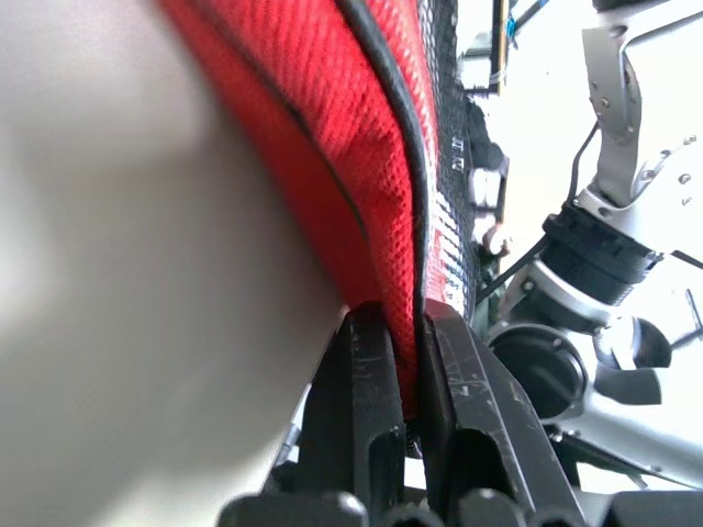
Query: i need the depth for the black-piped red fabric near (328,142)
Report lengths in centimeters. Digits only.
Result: 6.2
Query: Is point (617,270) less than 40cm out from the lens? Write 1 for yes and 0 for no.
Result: 1
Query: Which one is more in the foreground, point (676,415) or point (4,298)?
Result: point (4,298)
